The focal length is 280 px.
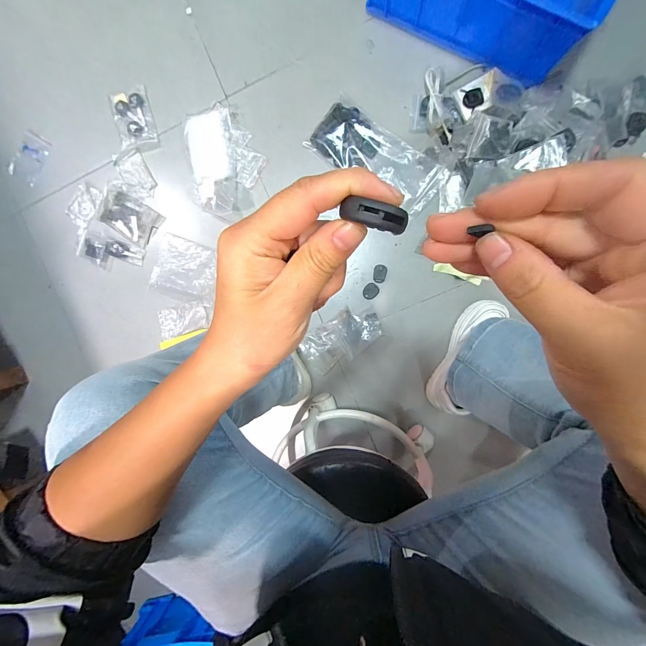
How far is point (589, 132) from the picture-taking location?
49.4 cm

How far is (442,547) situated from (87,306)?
2.912ft

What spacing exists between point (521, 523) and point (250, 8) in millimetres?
1008

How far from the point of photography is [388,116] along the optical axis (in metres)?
0.603

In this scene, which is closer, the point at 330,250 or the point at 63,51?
the point at 330,250

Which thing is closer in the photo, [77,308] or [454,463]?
[454,463]

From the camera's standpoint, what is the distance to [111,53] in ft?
2.120

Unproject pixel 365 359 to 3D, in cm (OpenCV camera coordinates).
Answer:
(9.7, 8.3, 65.0)

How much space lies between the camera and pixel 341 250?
129mm

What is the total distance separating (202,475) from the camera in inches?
9.92

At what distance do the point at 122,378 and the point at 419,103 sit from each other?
719mm

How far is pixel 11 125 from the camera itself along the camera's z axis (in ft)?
2.230

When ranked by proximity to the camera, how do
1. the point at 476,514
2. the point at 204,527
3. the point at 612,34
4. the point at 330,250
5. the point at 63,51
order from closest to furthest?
the point at 330,250
the point at 204,527
the point at 476,514
the point at 612,34
the point at 63,51

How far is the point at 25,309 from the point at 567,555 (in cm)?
110.0

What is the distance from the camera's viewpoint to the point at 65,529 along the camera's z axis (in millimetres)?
156

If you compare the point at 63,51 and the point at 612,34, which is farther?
the point at 63,51

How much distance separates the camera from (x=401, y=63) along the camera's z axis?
60.2 centimetres

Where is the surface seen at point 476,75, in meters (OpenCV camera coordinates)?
(0.310, -0.498, 0.569)

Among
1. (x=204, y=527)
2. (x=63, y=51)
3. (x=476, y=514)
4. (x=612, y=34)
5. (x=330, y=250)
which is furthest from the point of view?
(x=63, y=51)

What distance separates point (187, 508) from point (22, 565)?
10.6 cm

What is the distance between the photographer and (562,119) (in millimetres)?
524

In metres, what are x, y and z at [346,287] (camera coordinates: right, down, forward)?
(0.054, -0.081, 0.643)

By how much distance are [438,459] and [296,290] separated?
0.671 metres
